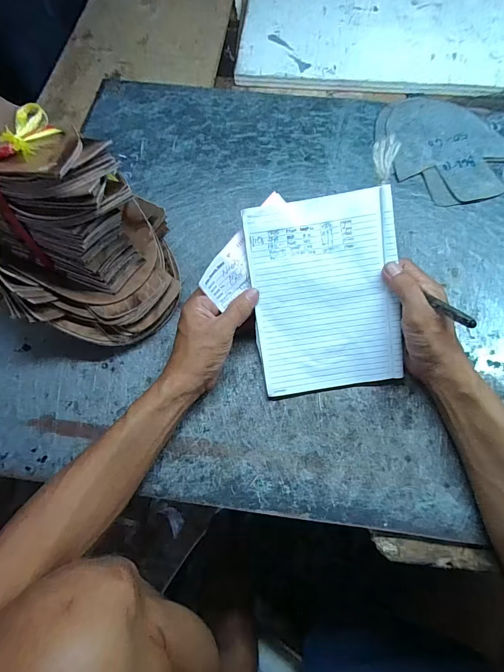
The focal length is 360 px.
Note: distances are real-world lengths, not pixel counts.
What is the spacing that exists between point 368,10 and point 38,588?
93.3 cm

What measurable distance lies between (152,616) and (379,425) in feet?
0.864

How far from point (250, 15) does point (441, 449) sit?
0.790 meters

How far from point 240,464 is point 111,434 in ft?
0.419

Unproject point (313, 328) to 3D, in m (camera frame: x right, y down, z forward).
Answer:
(0.065, -0.008, 0.382)

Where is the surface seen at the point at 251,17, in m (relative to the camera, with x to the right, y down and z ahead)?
(-0.001, -0.585, 0.662)

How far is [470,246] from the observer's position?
0.465 metres

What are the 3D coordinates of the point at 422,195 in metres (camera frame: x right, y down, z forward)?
(0.240, -0.197, 0.503)

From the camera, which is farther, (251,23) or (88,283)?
(251,23)

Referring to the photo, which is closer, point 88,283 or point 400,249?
point 88,283

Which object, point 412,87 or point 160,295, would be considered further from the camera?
point 412,87

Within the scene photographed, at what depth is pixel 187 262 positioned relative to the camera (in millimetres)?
463

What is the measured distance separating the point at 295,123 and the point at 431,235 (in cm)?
28.0

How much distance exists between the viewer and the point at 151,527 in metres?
1.126

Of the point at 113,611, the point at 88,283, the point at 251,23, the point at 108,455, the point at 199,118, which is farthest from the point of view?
the point at 251,23

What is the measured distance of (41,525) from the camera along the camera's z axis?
277 mm

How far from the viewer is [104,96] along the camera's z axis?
0.587m

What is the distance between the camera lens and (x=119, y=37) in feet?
2.119

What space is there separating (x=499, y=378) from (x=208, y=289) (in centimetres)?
33.0

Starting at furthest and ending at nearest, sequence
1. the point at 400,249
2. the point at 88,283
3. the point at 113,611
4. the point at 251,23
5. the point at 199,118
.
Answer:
the point at 251,23
the point at 199,118
the point at 400,249
the point at 88,283
the point at 113,611

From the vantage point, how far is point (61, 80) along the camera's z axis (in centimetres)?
60.5

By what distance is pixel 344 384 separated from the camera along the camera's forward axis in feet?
1.265

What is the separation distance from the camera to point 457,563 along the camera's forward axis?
0.323m
